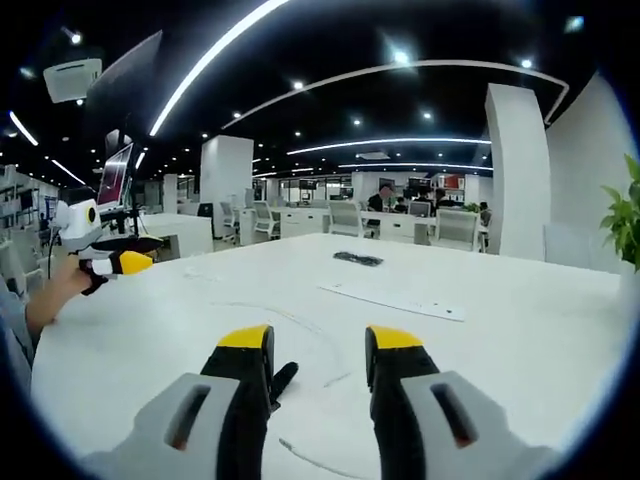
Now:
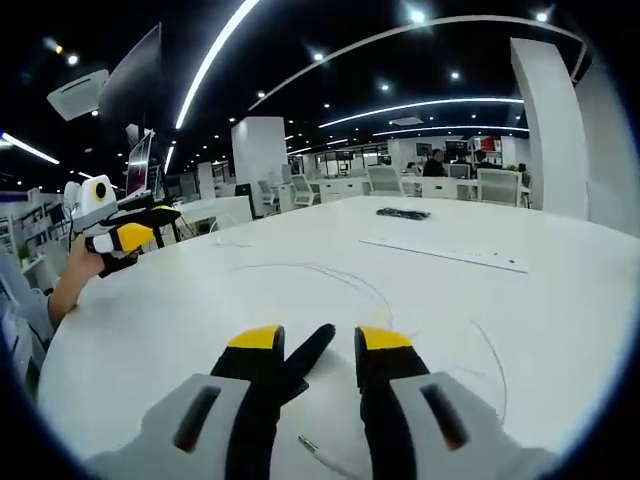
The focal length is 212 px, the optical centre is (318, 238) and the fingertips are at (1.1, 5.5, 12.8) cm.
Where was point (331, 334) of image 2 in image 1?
[295, 370]
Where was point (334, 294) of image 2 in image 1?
[295, 337]
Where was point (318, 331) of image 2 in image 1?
[285, 367]
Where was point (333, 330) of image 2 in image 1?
[296, 367]
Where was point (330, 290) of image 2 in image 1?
[292, 334]
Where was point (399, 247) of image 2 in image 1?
[352, 295]
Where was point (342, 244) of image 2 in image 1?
[301, 289]
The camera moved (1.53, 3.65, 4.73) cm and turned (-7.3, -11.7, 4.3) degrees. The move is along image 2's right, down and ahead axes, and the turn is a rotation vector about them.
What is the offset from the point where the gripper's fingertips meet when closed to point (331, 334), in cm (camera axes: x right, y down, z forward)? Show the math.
Same point in image 1: (295, 370)
Lens distortion: too large to triangulate
Depth: about 14.8 cm
Right of the camera: about 1.0 cm
Down from the camera: about 7.2 cm
Offset = (right, down, depth) - fingertips = (1.0, 7.2, 14.8) - (1.1, 5.5, 12.8) = (-0.1, 1.7, 2.0) cm
Is that point where the fingertips would close? no
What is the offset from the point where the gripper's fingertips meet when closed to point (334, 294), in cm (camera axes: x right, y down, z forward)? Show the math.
Same point in image 1: (295, 337)
Lens distortion: too large to triangulate
Depth: about 22.0 cm
Right of the camera: about 1.7 cm
Down from the camera: about 6.0 cm
Offset = (right, down, depth) - fingertips = (1.7, 6.0, 22.0) - (1.1, 5.5, 12.8) = (0.6, 0.5, 9.2) cm
Is that point where the fingertips would close? no
